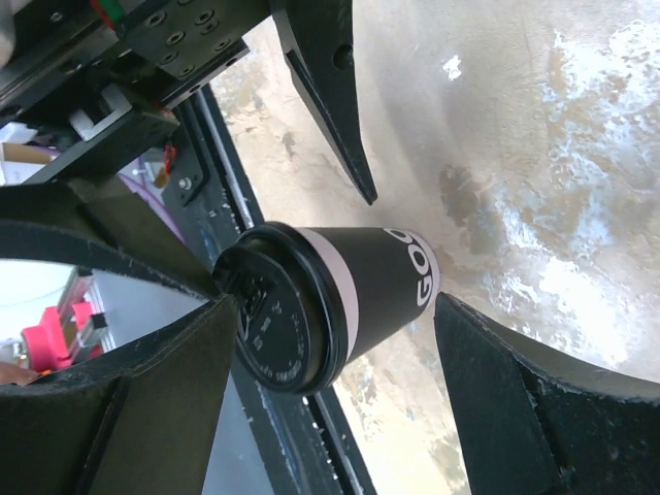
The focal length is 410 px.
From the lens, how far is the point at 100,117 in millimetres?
145

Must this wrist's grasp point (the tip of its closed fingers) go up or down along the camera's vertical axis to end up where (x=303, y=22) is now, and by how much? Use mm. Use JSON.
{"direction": "up", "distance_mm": 84}

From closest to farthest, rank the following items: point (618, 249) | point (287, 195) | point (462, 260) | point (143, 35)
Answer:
point (143, 35)
point (618, 249)
point (462, 260)
point (287, 195)

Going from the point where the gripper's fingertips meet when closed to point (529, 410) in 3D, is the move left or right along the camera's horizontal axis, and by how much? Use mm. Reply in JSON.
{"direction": "right", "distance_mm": 37}

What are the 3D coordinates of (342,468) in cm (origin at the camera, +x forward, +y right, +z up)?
(36.5, 0.4, -19.5)

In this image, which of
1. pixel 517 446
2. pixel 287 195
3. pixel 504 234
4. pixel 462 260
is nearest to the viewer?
pixel 517 446

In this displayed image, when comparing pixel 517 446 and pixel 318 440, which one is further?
pixel 318 440

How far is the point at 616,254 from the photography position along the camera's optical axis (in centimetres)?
19.5

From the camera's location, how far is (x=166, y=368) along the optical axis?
8.9 cm

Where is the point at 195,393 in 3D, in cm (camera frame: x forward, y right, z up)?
(10.7, -3.8, -3.7)

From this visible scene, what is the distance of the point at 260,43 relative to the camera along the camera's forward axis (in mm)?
357

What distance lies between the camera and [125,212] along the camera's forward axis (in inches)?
6.64

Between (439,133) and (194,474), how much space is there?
0.221 metres

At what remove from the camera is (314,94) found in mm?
142

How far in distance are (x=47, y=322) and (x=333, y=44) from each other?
108.4 cm

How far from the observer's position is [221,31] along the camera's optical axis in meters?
0.128

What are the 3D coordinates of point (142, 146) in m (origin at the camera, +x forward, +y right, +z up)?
(0.181, -0.088, 0.048)

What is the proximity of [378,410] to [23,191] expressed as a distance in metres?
0.276

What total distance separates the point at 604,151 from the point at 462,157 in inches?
2.91

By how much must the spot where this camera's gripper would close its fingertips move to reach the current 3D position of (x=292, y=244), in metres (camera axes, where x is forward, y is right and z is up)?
(0.035, -0.019, 0.022)

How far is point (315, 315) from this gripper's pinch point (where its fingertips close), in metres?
0.028

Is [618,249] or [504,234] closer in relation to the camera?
[618,249]

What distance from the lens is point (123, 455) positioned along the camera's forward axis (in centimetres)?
7.2

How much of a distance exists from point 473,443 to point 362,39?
26.4 centimetres

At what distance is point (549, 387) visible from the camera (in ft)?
0.225

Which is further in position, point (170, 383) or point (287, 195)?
point (287, 195)

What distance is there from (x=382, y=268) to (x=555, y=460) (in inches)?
5.77
